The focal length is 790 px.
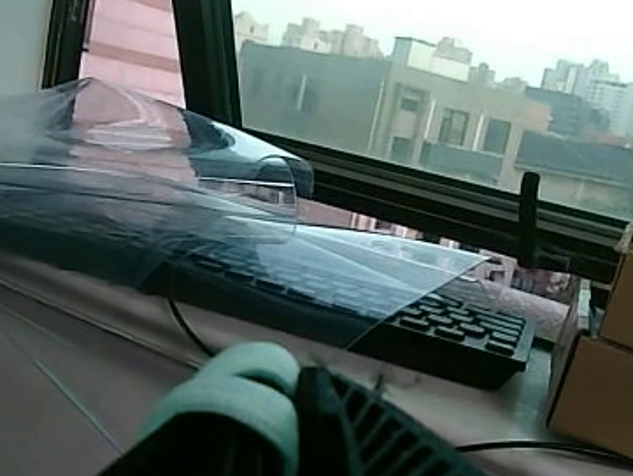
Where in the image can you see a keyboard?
(307, 288)

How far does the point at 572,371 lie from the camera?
0.325 metres

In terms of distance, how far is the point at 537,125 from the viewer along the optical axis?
61.1 cm

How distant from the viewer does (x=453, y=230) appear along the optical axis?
23.54 inches

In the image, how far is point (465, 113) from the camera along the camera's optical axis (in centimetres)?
62.9

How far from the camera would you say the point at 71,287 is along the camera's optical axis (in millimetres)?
470

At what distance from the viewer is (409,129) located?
2.125 ft

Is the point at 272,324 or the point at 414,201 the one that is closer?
the point at 272,324

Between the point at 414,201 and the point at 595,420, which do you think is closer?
the point at 595,420

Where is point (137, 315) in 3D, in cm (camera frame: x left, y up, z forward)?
(10.2, -4.4, 45.4)

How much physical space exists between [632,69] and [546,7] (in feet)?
0.255

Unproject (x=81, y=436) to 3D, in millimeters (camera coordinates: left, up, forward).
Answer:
(142, -120, 482)

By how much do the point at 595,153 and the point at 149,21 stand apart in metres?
0.384

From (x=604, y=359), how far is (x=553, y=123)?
12.79 inches

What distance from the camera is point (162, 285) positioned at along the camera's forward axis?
1.469ft

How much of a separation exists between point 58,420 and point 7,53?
0.303 m

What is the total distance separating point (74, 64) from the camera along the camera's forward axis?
26.69 inches
